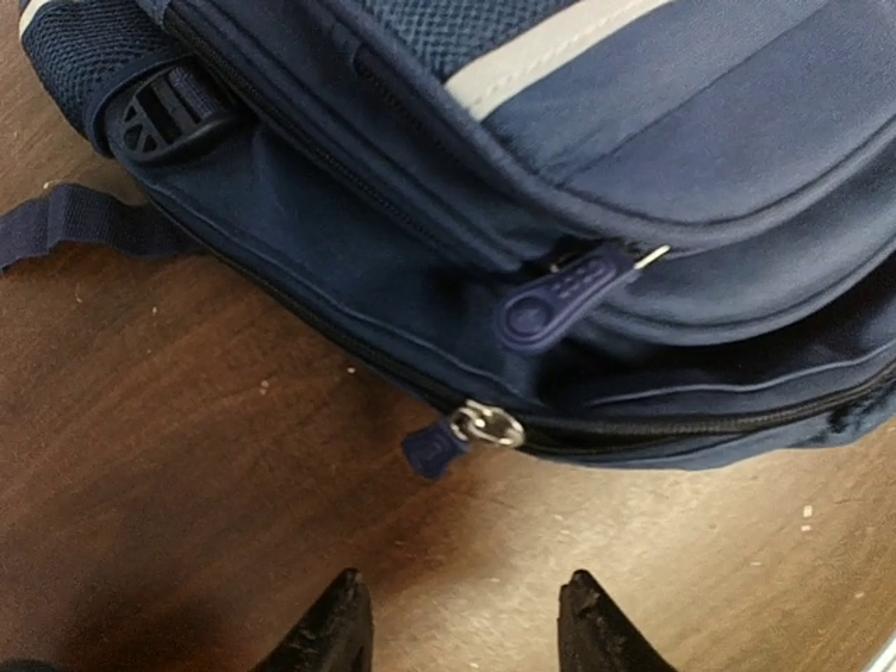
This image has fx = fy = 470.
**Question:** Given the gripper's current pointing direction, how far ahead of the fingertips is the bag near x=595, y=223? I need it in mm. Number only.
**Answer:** 14

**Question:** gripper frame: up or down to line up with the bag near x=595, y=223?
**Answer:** up

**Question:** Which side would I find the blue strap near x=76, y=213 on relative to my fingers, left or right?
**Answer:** left

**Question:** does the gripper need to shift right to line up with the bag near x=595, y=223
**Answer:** Yes.

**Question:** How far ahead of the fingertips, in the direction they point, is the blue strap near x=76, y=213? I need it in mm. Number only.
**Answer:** 61

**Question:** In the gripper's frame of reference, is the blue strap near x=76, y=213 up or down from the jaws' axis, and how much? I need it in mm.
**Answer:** 80 up

